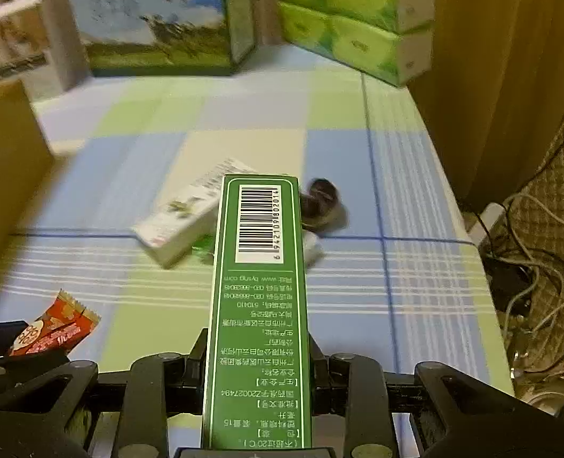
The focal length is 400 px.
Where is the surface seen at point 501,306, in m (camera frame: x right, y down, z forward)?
(0.404, 0.137, 0.644)

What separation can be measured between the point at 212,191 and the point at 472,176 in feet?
2.38

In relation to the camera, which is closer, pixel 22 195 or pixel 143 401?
pixel 143 401

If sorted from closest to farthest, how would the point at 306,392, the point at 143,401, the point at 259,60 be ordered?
the point at 143,401 < the point at 306,392 < the point at 259,60

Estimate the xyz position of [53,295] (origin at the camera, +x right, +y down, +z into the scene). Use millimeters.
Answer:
(-210, 61, 322)

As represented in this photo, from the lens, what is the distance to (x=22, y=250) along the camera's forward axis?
0.36 metres

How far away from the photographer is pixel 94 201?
1.333 feet

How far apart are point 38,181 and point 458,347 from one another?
1.600 feet

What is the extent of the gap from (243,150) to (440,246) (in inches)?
9.47

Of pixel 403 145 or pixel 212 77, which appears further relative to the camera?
pixel 212 77

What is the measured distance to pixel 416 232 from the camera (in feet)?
1.18

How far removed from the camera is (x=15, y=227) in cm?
38.3

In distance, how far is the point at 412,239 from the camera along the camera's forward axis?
0.35 meters

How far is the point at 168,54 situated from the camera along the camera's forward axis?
57.1cm

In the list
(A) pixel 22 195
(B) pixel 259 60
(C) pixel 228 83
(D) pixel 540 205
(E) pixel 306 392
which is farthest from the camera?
(D) pixel 540 205

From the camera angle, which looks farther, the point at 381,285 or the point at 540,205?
the point at 540,205

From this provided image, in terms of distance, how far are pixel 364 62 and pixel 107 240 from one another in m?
0.44

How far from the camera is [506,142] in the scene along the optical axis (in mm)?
797

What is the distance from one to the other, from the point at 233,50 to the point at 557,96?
2.311ft

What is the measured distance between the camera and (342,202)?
388 millimetres

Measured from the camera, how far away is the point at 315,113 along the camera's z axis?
0.50 metres

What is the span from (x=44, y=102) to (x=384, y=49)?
22.40 inches

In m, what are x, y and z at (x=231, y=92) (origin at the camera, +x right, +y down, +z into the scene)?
(-0.071, -0.197, 0.551)
